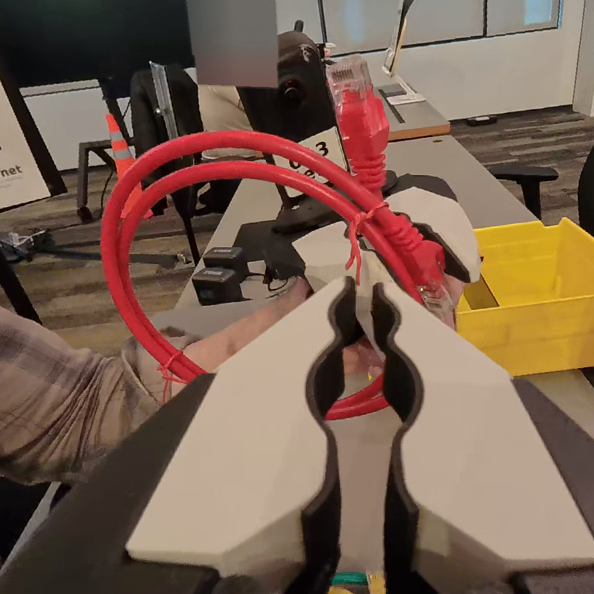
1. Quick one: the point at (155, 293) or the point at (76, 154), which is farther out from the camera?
the point at (76, 154)
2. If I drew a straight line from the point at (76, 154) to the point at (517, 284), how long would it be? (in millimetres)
5372 millimetres
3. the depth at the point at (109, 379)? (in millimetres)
437 millimetres
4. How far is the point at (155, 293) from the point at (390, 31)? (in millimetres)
3623 millimetres
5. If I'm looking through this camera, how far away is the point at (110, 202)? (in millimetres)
203 millimetres
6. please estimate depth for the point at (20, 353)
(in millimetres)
415 millimetres
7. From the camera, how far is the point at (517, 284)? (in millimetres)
655 millimetres
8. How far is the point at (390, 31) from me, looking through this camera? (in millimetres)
4744 millimetres
